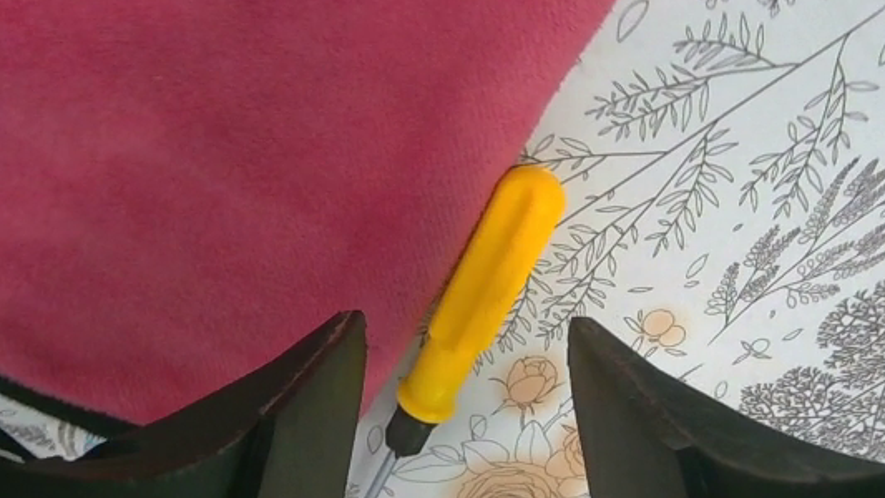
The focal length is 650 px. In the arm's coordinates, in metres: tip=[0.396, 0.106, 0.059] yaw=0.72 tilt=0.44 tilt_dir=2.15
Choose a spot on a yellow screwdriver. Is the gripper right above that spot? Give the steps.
Yellow screwdriver: pixel (523, 211)
Going straight down, the gripper lands at: (460, 270)
Error right in the image ~ 0.017 m
Error up in the image ~ 0.017 m
Image right, in the arm's axes = (cos(yaw), sin(yaw)) = (cos(0.72), sin(0.72)) = (0.752, 0.659)
Image up, in the arm's axes = (-sin(yaw), cos(yaw)) = (-0.659, 0.752)
Move = error right * image right + error up * image up = 0.017 * (0.752, 0.659) + 0.017 * (-0.659, 0.752) = (0.002, 0.024) m
Target = tip + move = (0.396, 0.106) + (0.002, 0.024) = (0.398, 0.130) m
Distance to move = sqrt(0.002**2 + 0.024**2) = 0.024 m
Lined up (within 0.02 m)? 0.024 >= 0.02, so no
